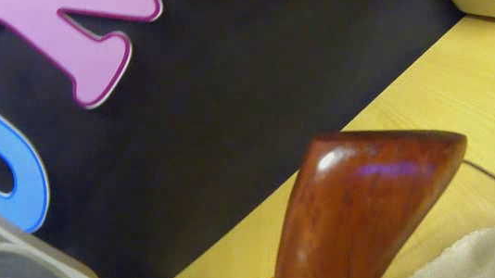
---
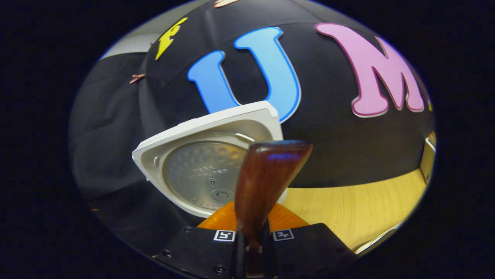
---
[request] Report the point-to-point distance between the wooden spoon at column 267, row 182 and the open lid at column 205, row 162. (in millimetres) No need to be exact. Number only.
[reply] 123
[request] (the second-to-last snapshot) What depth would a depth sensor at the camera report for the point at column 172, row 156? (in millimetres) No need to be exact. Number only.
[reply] 446
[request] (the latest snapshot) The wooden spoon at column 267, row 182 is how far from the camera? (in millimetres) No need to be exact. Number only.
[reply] 60
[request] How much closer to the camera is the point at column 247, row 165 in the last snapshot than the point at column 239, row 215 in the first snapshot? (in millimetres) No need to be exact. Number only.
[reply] 493
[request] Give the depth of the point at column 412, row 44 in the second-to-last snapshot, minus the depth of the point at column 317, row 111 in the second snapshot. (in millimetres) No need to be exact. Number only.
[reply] 168
